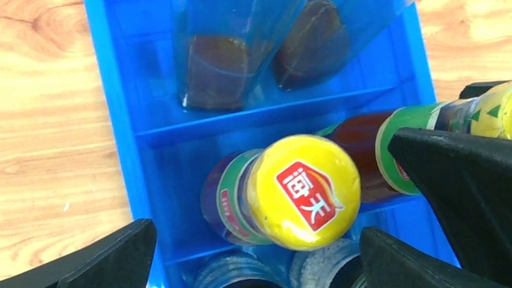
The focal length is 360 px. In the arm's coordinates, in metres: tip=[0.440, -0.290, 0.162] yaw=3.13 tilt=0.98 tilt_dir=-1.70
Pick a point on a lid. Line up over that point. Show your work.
Lid: at (304, 190)
Going straight down, the gripper lands at: (256, 232)
Gap right in the image ~ 0.004 m
Gap up in the image ~ 0.013 m
Image right, in the arm's axes = (cos(yaw), sin(yaw)) = (cos(3.13), sin(3.13)) = (-1.000, 0.012)
Image up, in the arm's axes = (-sin(yaw), cos(yaw)) = (-0.012, -1.000)
Move = gap right * image right + gap up * image up = 0.004 * (-1.000, 0.012) + 0.013 * (-0.012, -1.000) = (-0.004, -0.013) m
New position = tip + move = (0.440, -0.290) + (-0.004, -0.013) = (0.436, -0.303) m
Distance to move = sqrt((-0.004)**2 + (-0.013)**2) = 0.014 m
Lined up before moving (within 0.02 m)? 0.014 < 0.02, so yes
